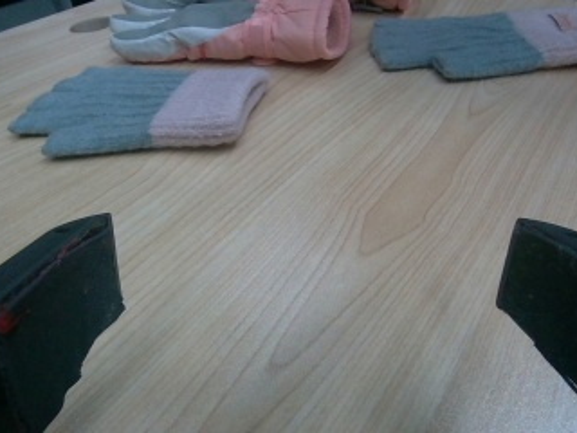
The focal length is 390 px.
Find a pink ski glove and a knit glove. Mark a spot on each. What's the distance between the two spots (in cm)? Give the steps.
Pink ski glove: at (293, 31), depth ≈ 26.7 cm
Knit glove: at (125, 109), depth ≈ 24.3 cm
Gap across the image ≈ 12.1 cm
Depth gap = 26.7 - 24.3 = 2.4 cm
Total distance = sqrt(gap across the image^2 + depth gap^2) = sqrt(12.1^2 + 2.4^2) = 12.3 cm
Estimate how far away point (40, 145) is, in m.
0.243
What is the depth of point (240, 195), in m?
0.192
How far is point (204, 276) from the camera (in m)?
0.158
